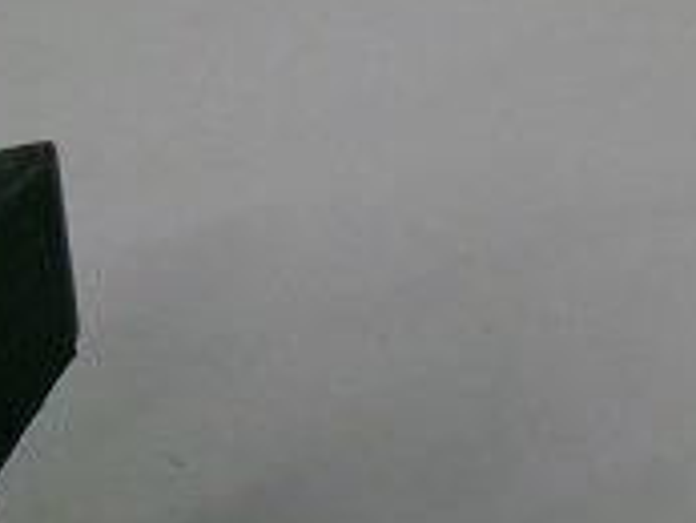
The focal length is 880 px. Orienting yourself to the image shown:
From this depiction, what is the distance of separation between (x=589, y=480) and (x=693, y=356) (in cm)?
3.0

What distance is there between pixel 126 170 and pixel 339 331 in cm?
4.9

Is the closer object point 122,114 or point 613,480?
point 613,480

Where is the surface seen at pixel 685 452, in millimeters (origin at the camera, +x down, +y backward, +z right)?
(30, -139, 54)

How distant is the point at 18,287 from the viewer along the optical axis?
8.4 cm

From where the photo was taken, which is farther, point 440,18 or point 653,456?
point 440,18

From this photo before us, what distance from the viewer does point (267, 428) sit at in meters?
0.137

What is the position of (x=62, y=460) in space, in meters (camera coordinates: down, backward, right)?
(0.028, -0.133, -0.041)

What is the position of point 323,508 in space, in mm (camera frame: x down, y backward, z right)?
(36, -132, -3)

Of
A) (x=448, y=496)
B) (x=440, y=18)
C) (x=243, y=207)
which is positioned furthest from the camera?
(x=440, y=18)

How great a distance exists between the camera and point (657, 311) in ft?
0.497

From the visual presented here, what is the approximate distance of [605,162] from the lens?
0.548 ft

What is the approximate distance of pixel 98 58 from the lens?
0.170m

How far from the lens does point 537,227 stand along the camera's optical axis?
0.519 ft

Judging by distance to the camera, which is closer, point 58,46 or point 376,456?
point 376,456

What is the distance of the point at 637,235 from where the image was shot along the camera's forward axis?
159 mm

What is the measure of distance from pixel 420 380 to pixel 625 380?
35 millimetres

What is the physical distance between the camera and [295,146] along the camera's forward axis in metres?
0.163

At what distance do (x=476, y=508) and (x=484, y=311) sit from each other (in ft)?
0.108

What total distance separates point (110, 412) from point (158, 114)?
0.057m

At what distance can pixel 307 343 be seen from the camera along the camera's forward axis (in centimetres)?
14.4

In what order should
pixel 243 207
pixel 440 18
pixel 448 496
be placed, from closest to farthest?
pixel 448 496 → pixel 243 207 → pixel 440 18

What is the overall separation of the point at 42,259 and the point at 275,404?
0.190 ft
